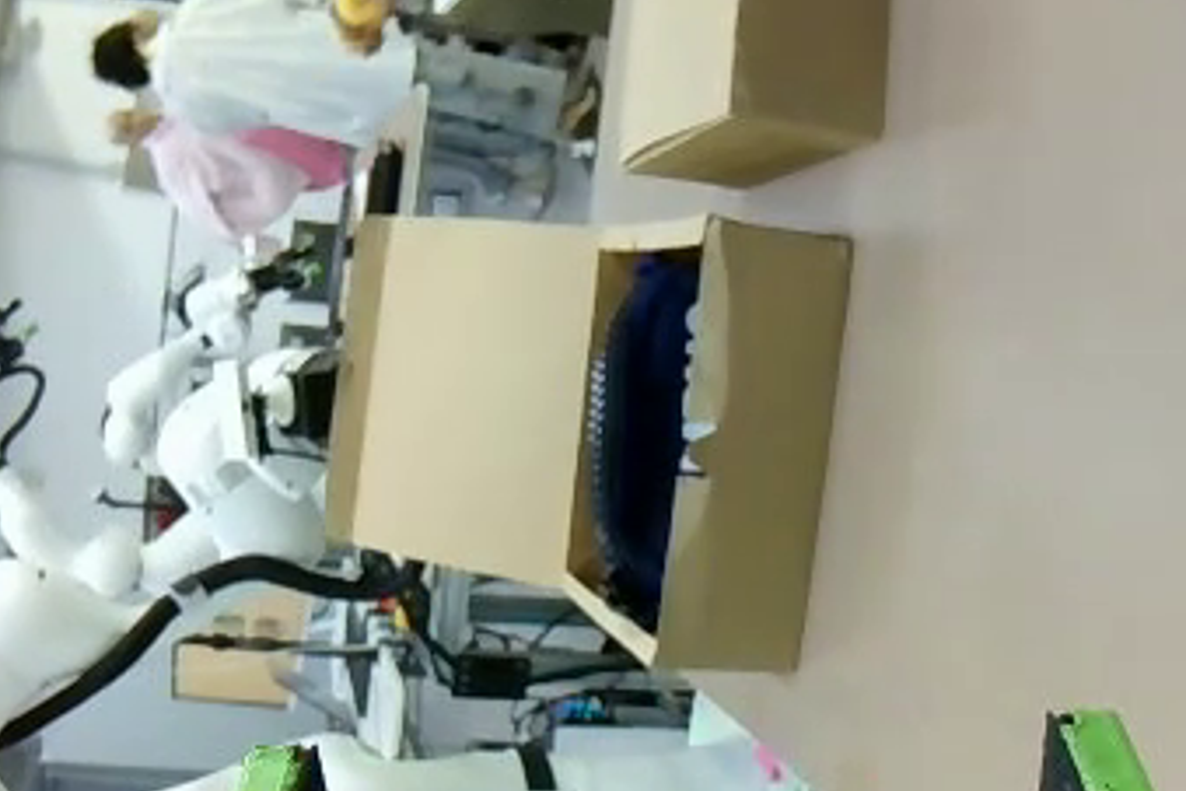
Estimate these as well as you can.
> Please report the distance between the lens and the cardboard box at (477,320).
91 cm
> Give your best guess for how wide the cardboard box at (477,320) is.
23 cm
